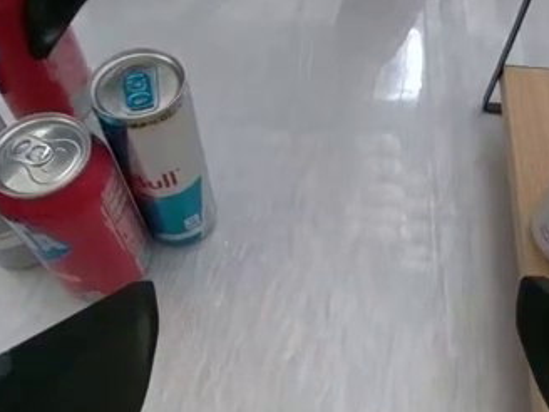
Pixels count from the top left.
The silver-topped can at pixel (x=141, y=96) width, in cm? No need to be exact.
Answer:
5 cm
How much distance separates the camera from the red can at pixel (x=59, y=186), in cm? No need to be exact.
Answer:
27 cm
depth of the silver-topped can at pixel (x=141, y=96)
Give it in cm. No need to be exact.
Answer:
28 cm
